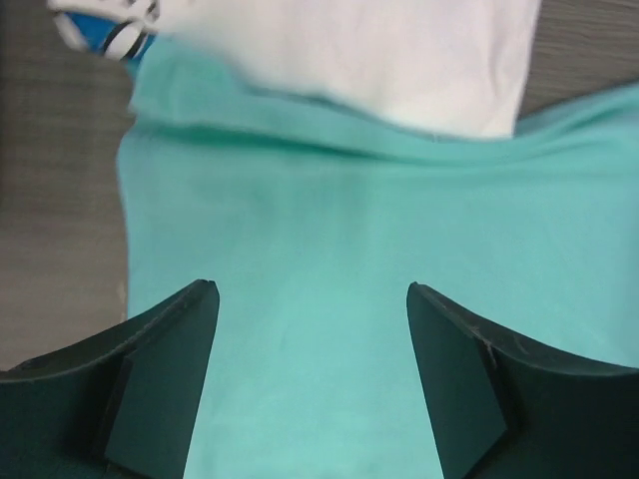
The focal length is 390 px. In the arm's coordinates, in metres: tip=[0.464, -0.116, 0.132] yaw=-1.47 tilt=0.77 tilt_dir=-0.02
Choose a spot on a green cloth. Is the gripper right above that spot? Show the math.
Green cloth: pixel (307, 205)
Spot straight below the gripper: (294, 249)
Gap right in the picture ≈ 0.008 m
Gap up in the picture ≈ 0.028 m
Picture right, in the arm's axes = (cos(yaw), sin(yaw)) = (cos(-1.47), sin(-1.47)) = (0.101, -0.995)
Picture up, in the arm's axes = (-sin(yaw), cos(yaw)) = (0.995, 0.101)
Move = gap right × picture right + gap up × picture up = 0.008 × (0.101, -0.995) + 0.028 × (0.995, 0.101) = (0.029, -0.005) m
Target = tip + move = (0.464, -0.116) + (0.029, -0.005) = (0.493, -0.121) m
Length of the move = √(0.029² + (-0.005)²) = 0.029 m
Lined up (within 0.02 m)? 0.029 ≥ 0.02, so no
